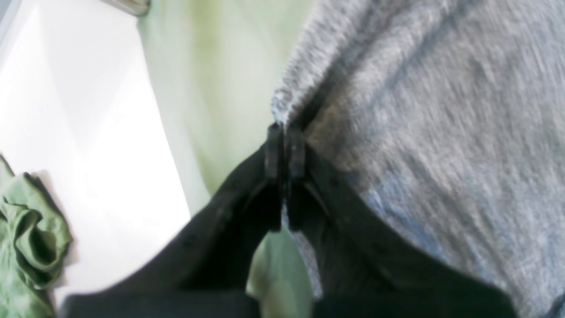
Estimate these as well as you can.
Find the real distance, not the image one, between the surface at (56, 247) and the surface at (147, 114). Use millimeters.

~222mm

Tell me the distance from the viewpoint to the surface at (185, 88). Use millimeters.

~211mm

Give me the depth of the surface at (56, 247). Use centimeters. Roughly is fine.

~29cm

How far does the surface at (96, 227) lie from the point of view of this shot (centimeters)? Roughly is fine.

~28cm

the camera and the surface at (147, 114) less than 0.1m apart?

nope

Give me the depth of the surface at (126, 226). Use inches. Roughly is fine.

~10in

